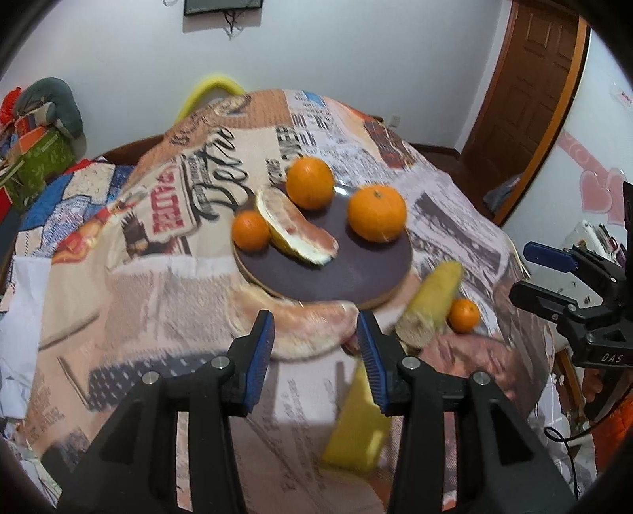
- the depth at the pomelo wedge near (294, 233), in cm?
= 23.6
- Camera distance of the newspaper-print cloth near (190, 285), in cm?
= 20.0
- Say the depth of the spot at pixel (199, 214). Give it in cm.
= 26.0
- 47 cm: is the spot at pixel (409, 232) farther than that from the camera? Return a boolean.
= False
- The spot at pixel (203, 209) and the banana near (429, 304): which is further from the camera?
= spot at pixel (203, 209)
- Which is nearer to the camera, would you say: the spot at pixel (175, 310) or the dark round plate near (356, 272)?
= spot at pixel (175, 310)
